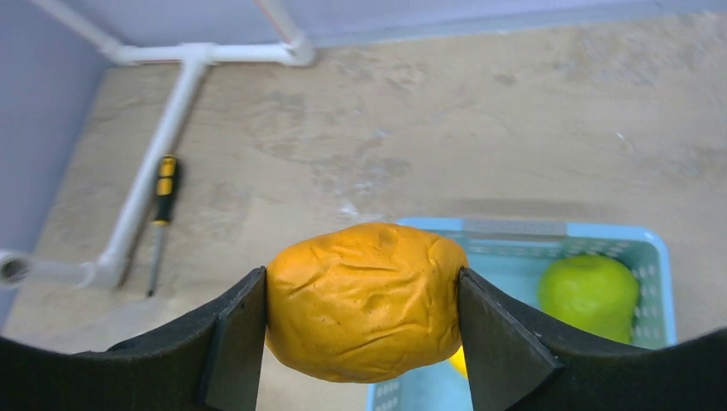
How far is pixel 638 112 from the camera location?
0.378m

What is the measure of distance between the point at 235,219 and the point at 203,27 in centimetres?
31.6

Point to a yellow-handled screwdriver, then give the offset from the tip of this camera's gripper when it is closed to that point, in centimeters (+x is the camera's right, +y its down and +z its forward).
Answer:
[161,214], offset (-28.8, -2.1, 36.5)

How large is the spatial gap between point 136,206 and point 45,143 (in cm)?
27.1

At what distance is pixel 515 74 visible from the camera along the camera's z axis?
430 mm

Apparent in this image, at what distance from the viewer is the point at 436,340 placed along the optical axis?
4.65 inches

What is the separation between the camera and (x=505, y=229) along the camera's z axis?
0.299m

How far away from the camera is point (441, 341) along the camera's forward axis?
0.120 metres

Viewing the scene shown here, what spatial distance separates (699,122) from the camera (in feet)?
1.176

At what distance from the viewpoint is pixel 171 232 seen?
1.701 ft

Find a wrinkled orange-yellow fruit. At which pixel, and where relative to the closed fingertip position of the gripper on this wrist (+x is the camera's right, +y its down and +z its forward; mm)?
[366, 300], offset (1, 2, -30)

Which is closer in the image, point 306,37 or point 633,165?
point 633,165

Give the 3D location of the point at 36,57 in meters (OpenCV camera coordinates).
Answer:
(-0.555, -0.254, 0.612)

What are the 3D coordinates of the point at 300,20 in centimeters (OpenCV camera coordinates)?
(-9.8, -26.6, 51.8)

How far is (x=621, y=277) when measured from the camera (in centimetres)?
28.2

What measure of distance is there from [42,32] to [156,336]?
80.8cm

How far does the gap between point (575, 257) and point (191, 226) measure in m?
0.465

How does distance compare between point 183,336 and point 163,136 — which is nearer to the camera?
point 183,336

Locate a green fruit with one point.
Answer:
(590,293)

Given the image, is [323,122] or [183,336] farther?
[323,122]
